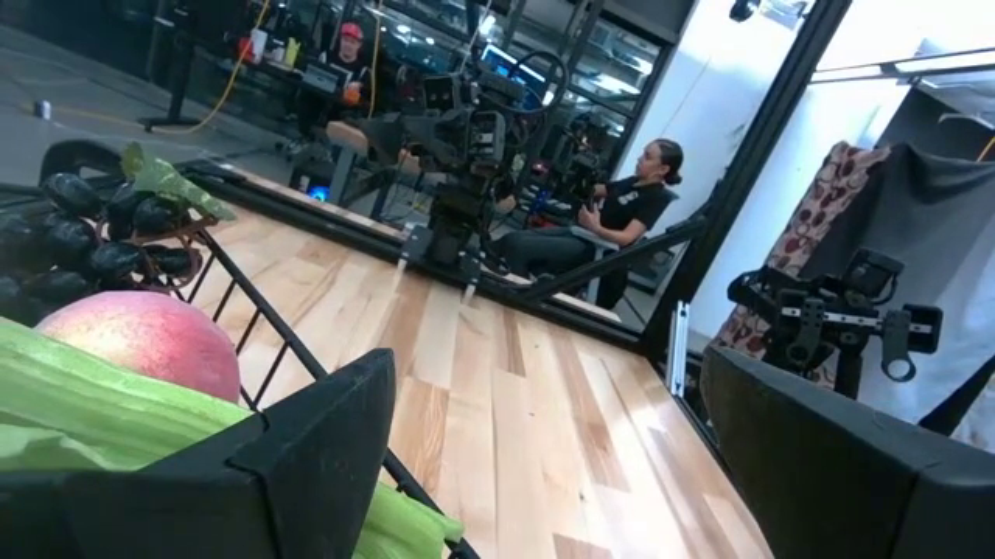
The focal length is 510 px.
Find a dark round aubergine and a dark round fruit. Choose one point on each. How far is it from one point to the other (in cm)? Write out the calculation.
Dark round aubergine: at (157, 218), depth ≈ 21.7 cm
Dark round fruit: at (70, 238), depth ≈ 20.3 cm
Difference in the image plane ≈ 2.8 cm
Depth difference = 21.7 - 20.3 = 1.4 cm
Total distance = √(difference in the image plane² + depth difference²) = √(2.8² + 1.4²) = 3.1 cm
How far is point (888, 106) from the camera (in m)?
3.317
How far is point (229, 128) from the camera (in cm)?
371.4
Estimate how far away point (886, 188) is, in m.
2.443
